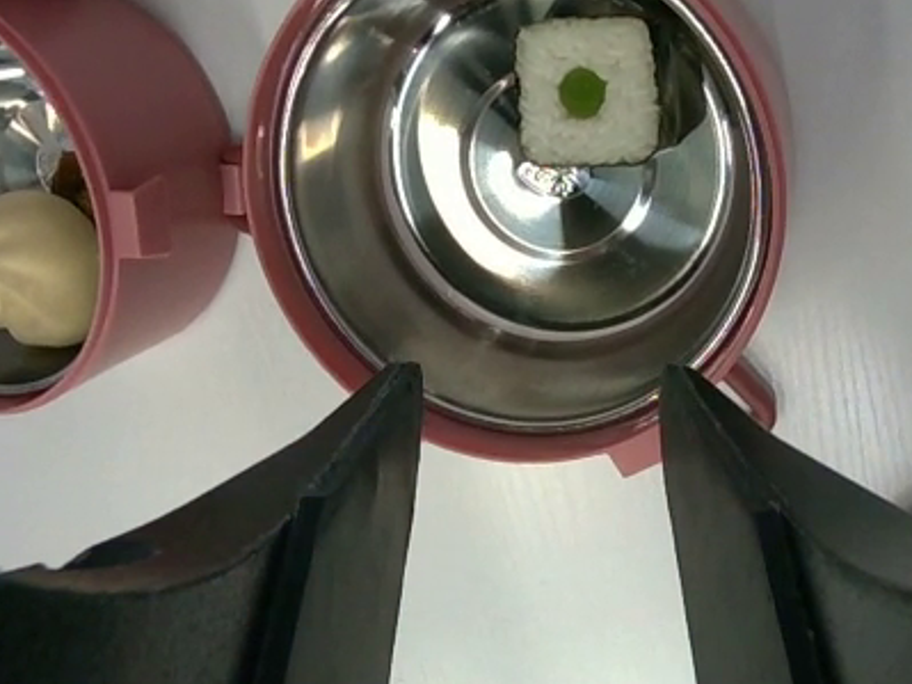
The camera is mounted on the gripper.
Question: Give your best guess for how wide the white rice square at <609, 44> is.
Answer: 4.0 cm

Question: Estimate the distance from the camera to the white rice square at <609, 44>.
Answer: 24.3 cm

